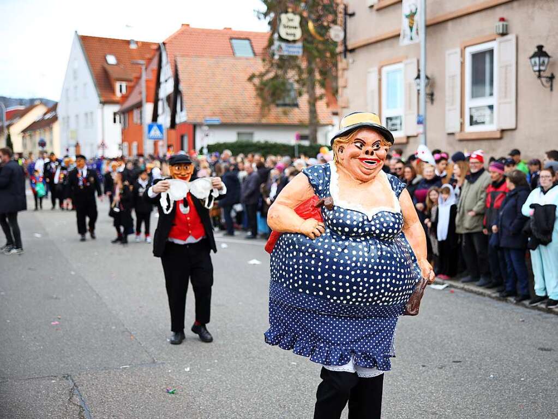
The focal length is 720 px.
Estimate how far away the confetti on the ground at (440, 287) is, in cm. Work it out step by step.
Endpoints: (429, 287), (448, 286)
Actual size ~ 27.0 cm
Size in pixels = sqrt((448 - 429)**2 + (287 - 286)**2) = 19 px
Distance from the camera = focal length * actual size / size in pixels = 720 * 27.0 / 19 = 1023.2 cm
